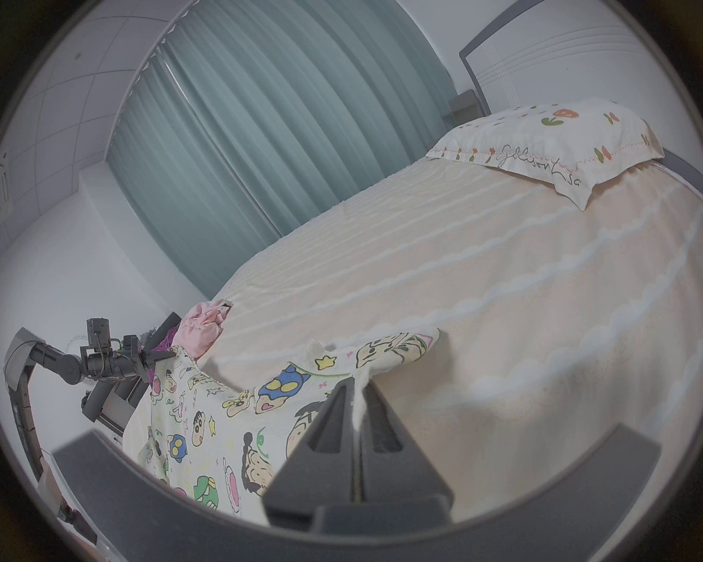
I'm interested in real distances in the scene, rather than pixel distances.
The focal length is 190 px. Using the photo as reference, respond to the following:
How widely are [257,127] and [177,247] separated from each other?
1.665 metres

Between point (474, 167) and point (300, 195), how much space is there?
47.69 inches

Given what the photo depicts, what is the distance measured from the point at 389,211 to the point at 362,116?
3.336 feet

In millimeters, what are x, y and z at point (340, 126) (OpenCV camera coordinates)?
(-69, -1004, 1020)

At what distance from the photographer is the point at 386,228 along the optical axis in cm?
38.4

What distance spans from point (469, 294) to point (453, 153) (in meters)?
0.612

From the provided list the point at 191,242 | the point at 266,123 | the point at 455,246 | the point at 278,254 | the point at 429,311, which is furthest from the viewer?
the point at 191,242

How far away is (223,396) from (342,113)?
1.446 m

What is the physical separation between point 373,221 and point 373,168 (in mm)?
940

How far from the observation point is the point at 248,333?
14.30 inches

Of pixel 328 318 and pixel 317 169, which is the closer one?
pixel 328 318

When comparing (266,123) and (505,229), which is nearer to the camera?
(505,229)

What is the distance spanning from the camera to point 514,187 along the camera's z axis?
23.4 cm

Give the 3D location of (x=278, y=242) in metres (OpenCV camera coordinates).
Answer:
(-0.480, -0.259, 1.188)

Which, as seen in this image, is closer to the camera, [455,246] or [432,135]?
[455,246]

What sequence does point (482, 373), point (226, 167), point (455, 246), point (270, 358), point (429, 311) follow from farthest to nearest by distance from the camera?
1. point (226, 167)
2. point (270, 358)
3. point (455, 246)
4. point (429, 311)
5. point (482, 373)

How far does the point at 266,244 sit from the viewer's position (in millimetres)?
1571

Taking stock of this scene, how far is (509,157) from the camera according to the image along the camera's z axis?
25.2 centimetres

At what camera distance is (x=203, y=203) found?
1384 millimetres

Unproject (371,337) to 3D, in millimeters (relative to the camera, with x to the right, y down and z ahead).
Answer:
(21, 57, 188)

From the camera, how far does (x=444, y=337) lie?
0.144m

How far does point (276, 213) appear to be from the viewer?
55.30 inches

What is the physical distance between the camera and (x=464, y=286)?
0.170 meters
